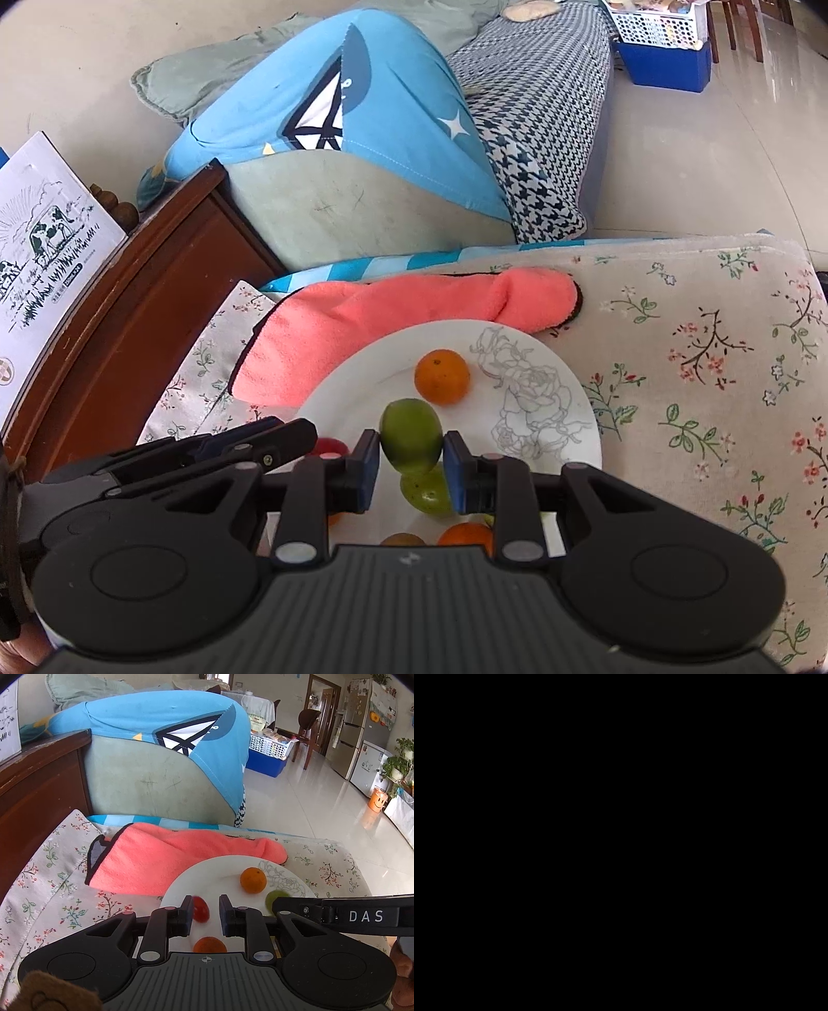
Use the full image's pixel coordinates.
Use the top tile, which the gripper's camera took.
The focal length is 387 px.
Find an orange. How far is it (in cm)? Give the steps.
Position in the image: (441, 375)
Opposite edges: (423, 357), (463, 397)
Apparent span = √((463 - 423)² + (397 - 357)²) = 57 px
Physical span ≈ 3.3 cm
Distance = focal length × physical span / apparent span = 387 × 3.3 / 57 = 22.4 cm
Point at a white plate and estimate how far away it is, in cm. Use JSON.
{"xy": [568, 379], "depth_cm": 19.2}
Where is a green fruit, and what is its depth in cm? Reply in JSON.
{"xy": [412, 442], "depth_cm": 13.8}
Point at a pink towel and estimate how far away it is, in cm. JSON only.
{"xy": [414, 307], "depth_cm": 28.2}
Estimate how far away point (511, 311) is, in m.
0.240
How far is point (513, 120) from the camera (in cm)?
36.9
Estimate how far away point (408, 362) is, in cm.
25.9
